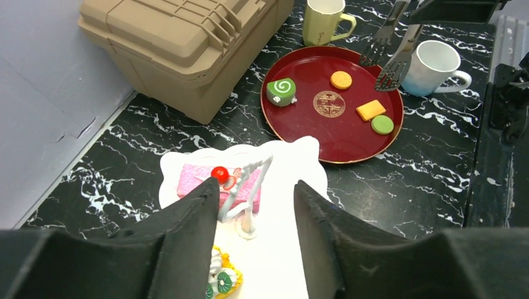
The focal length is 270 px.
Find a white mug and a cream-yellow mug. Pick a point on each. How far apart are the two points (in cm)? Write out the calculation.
White mug: at (436, 59), depth ~ 57.5 cm
Cream-yellow mug: at (324, 15), depth ~ 55.9 cm
Gap across the image ~ 26.1 cm
Depth gap = 57.5 - 55.9 = 1.6 cm
Distance = sqrt(gap across the image**2 + depth gap**2) = sqrt(26.1**2 + 1.6**2) = 26.1 cm
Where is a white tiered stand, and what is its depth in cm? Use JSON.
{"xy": [265, 255], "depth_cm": 21.8}
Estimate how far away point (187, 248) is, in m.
0.086
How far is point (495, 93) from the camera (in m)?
0.611
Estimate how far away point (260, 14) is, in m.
0.472
